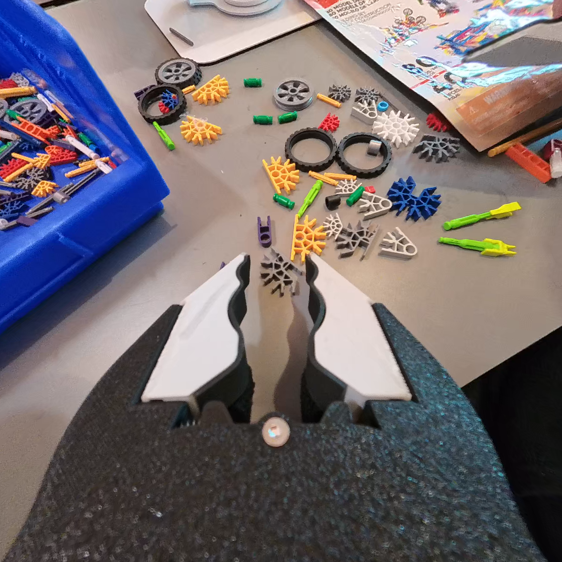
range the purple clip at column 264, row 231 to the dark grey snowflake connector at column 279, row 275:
37 mm
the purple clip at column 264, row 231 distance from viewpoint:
178 mm
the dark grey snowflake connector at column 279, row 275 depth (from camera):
165 mm
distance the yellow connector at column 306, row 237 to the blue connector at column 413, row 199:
86 mm
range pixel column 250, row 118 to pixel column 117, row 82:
154 mm
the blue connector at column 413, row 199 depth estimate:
176 mm
